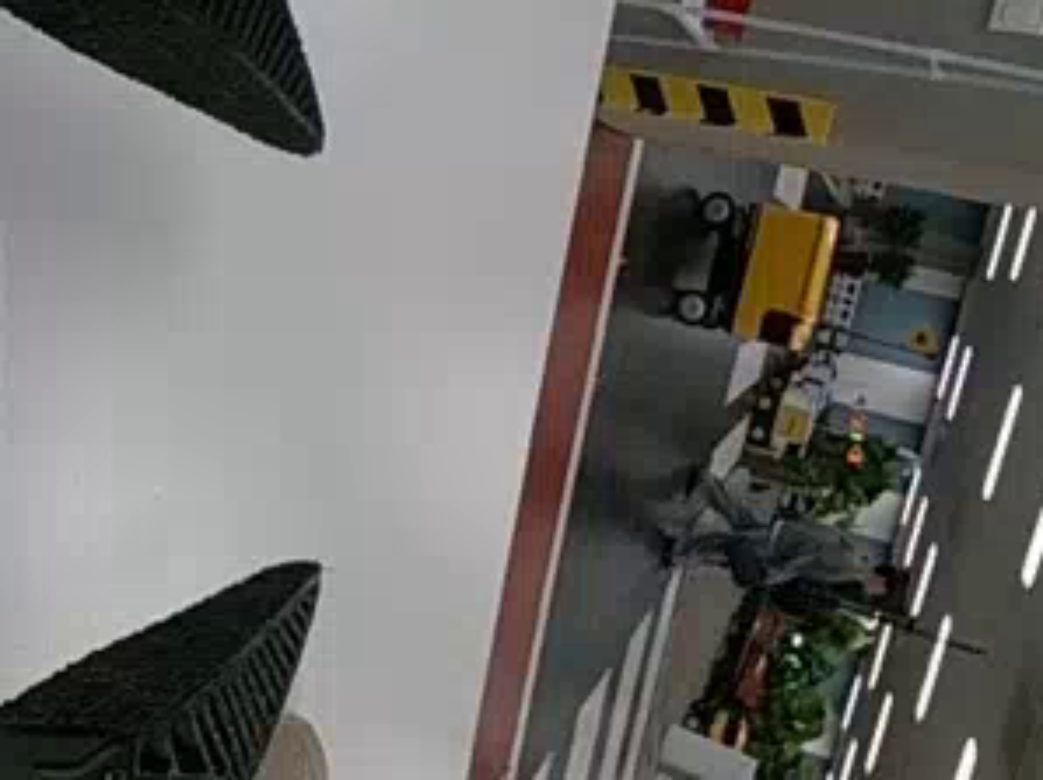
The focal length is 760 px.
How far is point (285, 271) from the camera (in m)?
0.284
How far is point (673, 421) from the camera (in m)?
4.874
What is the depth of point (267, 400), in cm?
29.1
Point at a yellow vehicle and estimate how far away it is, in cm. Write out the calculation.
Location: (761, 299)
Opposite edges: (742, 337), (773, 204)
Size in the image = √((773 − 742)² + (337 − 204)²) = 137 px
Real size ≈ 71.9 cm
Depth = focal length × real size / size in the image = 760 × 71.9 / 137 = 398.9 cm
